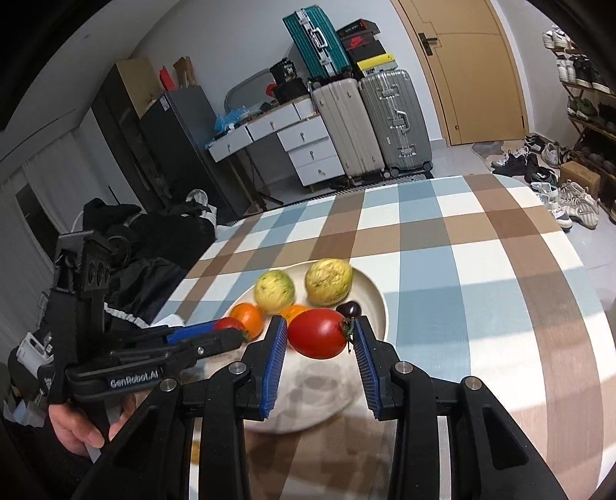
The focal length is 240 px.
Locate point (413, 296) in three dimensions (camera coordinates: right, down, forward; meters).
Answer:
(0.097, 0.031, 0.230)

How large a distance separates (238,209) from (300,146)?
34.04 inches

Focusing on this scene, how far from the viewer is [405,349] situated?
0.622 ft

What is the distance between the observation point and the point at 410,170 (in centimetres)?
158.2

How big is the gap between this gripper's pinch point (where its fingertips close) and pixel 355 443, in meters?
0.10

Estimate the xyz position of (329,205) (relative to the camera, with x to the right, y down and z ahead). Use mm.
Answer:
(20, -124, 468)

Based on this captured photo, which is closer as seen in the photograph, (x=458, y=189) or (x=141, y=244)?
(x=458, y=189)

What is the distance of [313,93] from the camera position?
1290mm

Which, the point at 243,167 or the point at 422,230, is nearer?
the point at 422,230

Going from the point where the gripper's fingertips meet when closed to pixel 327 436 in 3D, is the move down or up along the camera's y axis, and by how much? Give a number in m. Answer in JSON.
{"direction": "down", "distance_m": 0.098}

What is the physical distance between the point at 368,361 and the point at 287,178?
7.693ft

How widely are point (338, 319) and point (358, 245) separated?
0.718 feet

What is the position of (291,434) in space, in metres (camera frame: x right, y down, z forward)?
(-0.023, 0.142, 0.163)

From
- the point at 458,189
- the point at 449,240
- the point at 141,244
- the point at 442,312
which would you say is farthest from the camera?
the point at 141,244

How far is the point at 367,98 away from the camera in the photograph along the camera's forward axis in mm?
1257

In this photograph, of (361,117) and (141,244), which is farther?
(361,117)

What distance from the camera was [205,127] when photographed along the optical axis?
1727 mm

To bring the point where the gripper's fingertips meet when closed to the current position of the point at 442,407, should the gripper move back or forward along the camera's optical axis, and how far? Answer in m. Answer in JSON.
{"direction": "back", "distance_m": 0.070}

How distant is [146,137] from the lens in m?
1.58

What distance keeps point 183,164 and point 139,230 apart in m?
1.53

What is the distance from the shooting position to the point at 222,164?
75.48 inches

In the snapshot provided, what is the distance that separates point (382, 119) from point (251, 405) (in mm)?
1690

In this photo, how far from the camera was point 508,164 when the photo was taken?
1.04 meters

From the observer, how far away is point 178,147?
64.65 inches

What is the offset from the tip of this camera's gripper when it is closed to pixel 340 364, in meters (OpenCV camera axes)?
(0.018, 0.052, 0.071)

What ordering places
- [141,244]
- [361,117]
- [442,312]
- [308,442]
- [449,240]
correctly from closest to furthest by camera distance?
[308,442], [442,312], [449,240], [141,244], [361,117]

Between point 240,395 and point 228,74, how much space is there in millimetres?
2557
